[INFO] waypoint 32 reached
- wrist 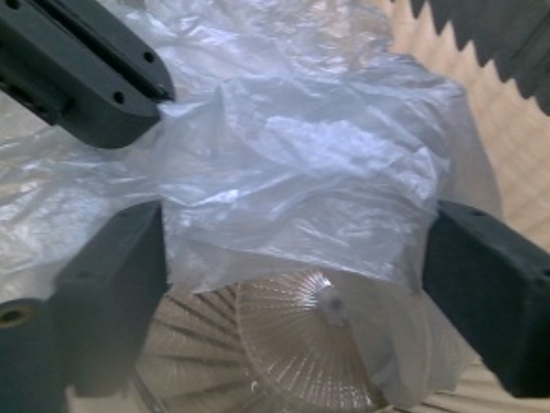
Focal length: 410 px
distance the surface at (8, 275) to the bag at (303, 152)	7.2 cm.
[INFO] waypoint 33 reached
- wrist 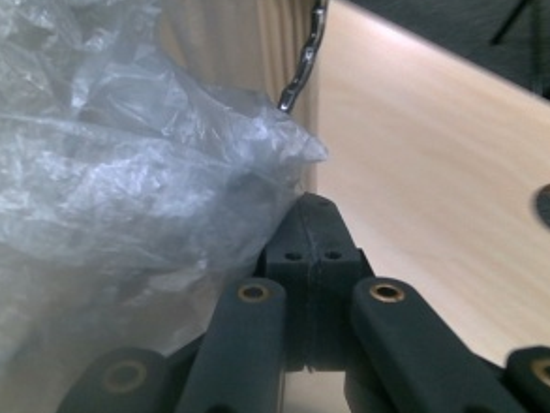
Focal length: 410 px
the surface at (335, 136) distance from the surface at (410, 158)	7.1 cm.
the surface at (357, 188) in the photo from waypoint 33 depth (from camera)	35.9 cm.
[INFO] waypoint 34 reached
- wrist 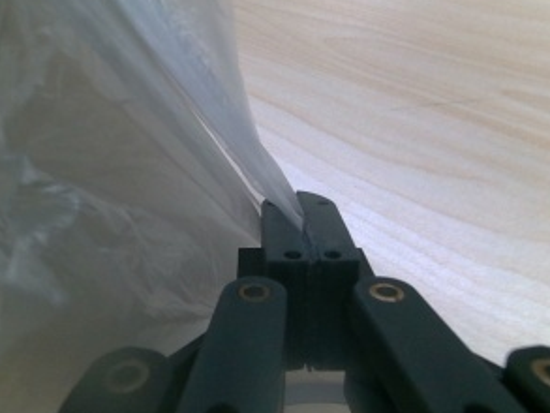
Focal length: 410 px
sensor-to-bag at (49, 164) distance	21.8 cm.
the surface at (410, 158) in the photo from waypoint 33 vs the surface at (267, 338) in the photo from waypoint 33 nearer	The surface at (267, 338) in the photo from waypoint 33.
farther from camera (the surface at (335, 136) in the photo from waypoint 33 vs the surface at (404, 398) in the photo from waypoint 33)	The surface at (335, 136) in the photo from waypoint 33.
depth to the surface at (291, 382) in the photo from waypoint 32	32.1 cm.
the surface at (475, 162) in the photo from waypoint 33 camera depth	35.5 cm.
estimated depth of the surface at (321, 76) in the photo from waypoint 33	42.6 cm.
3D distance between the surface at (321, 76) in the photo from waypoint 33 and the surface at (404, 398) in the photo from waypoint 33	40.8 cm.
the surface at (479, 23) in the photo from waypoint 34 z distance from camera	21.8 cm.
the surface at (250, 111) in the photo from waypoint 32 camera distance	9.3 cm.
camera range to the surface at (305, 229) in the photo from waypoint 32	9.0 cm.
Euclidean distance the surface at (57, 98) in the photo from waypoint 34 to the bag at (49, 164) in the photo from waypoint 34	3.7 cm.
